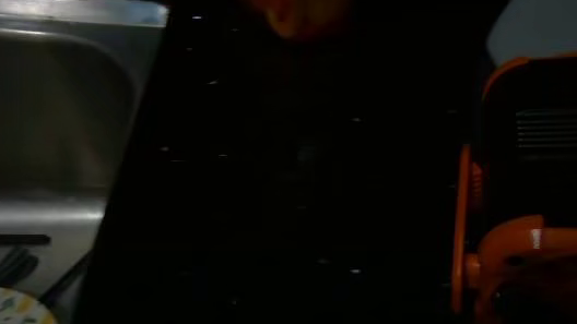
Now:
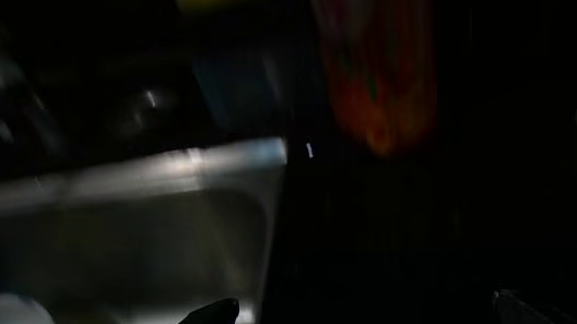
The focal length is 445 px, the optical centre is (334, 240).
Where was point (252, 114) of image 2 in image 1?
out of view
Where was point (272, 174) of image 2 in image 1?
[145, 41]
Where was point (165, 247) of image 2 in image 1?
out of view
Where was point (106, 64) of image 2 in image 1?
out of view
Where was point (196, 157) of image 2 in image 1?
out of view
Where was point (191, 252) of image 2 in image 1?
[30, 123]
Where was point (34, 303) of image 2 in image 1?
out of view
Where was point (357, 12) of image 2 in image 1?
out of view
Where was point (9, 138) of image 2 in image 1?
out of view
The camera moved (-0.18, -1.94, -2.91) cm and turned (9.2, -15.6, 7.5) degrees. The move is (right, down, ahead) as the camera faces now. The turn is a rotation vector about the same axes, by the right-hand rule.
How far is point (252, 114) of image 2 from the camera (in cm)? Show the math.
Same point in image 1: out of view, so can't triangulate
Depth ~ 42.7 cm
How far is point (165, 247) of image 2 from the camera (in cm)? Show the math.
Same point in image 1: out of view, so can't triangulate
Depth ~ 47.1 cm
